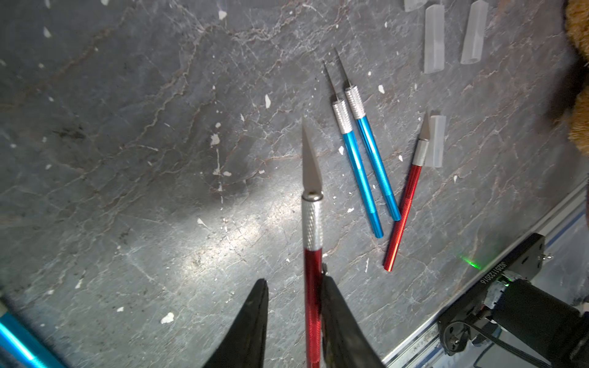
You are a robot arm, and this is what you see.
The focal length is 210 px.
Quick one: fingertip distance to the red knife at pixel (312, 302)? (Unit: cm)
roughly 1.5cm
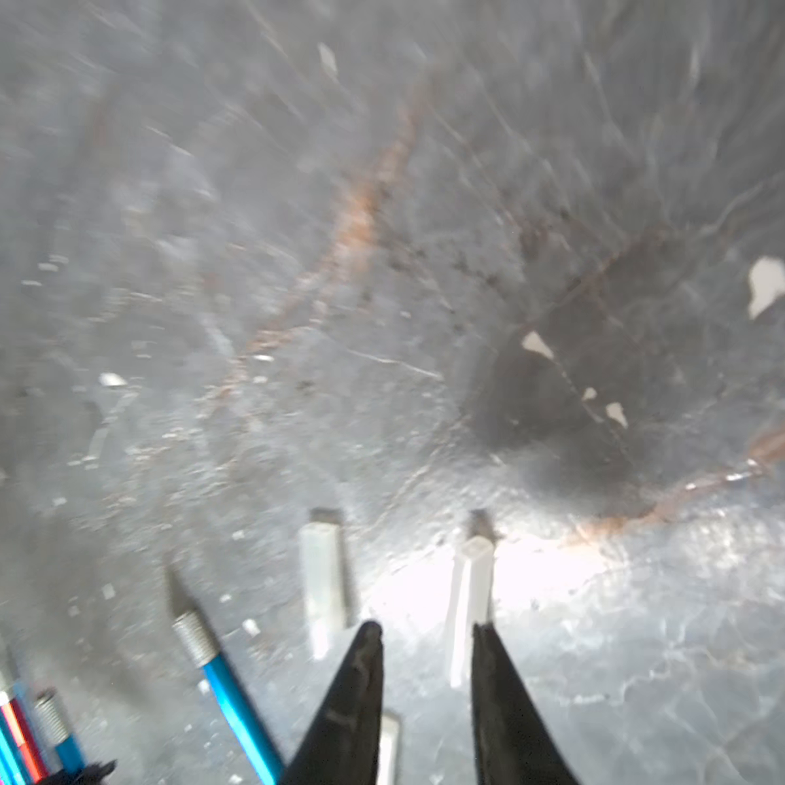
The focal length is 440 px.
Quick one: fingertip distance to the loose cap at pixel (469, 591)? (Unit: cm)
roughly 4.0cm
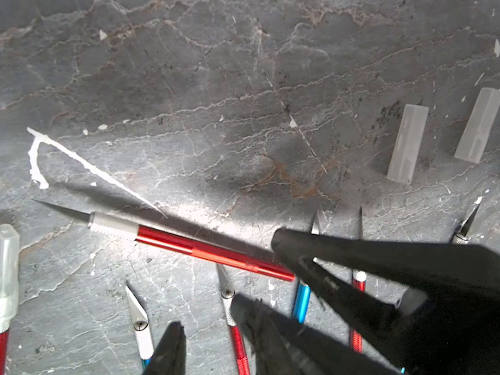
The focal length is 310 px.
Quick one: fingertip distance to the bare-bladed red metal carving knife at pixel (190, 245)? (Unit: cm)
roughly 6.6cm
